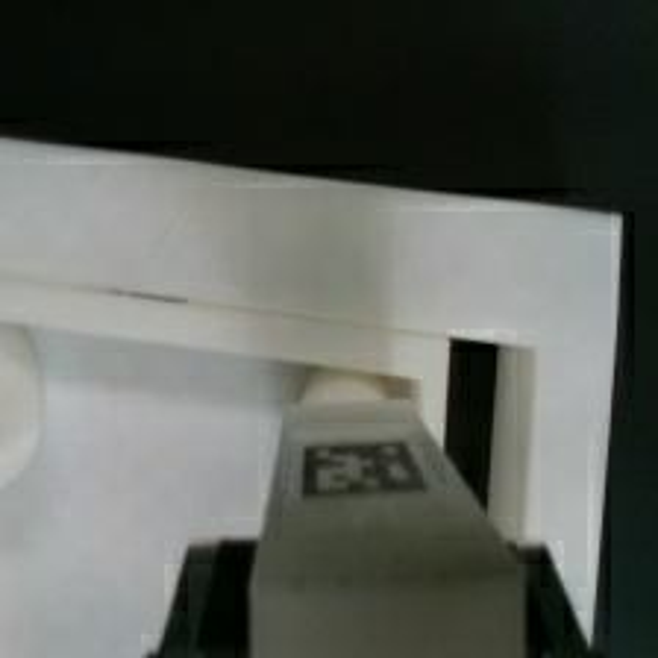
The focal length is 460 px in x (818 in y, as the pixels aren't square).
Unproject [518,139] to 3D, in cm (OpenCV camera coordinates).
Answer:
(5.5, -3.1, 13.9)

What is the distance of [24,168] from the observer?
117 mm

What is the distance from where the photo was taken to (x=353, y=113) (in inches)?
5.48

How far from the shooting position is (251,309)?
11.9 cm

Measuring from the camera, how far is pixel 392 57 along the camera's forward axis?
13.8 cm

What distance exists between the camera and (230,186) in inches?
4.59

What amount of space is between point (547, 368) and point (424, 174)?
0.047m

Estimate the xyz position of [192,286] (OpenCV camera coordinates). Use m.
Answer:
(-0.036, -0.005, 0.119)

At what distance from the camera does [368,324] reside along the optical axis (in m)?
0.119

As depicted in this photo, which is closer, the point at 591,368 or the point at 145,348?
the point at 591,368

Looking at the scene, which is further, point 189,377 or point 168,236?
point 189,377

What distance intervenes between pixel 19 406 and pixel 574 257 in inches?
6.24

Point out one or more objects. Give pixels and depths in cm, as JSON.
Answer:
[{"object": "round corner socket", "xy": [348, 377], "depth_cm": 12.5}]

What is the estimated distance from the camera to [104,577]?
0.498 ft

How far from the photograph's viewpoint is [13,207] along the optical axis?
118mm

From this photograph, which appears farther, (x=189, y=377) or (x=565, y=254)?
(x=189, y=377)

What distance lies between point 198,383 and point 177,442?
13 mm
